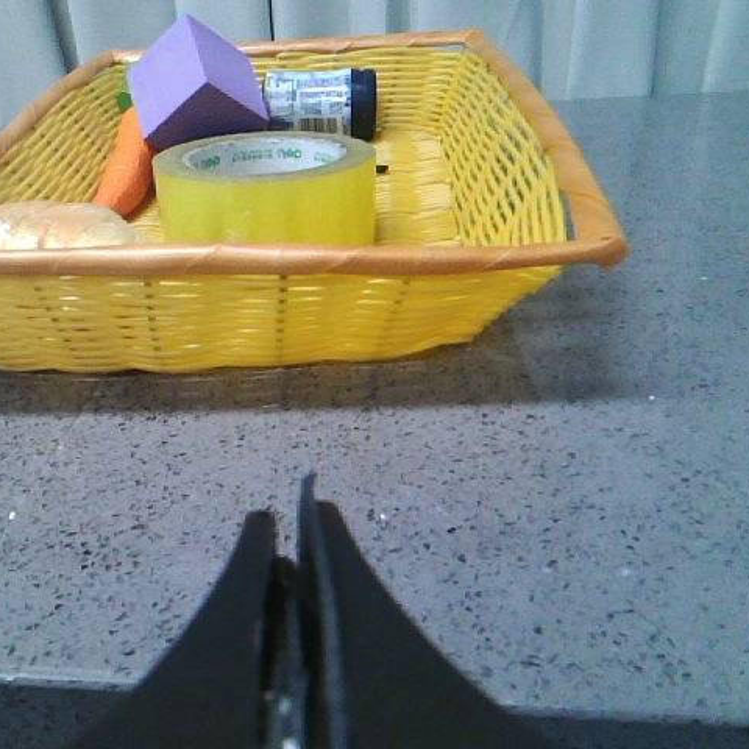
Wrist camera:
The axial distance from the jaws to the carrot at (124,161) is 15.2 inches.
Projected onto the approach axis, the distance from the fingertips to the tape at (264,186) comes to 9.6 inches.
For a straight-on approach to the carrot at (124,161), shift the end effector 4.0 inches to the left and 0.7 inches up.
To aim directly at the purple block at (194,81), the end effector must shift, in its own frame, up.
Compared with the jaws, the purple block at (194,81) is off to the left.
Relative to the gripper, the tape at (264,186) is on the left.
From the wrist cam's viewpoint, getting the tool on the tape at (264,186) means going up.
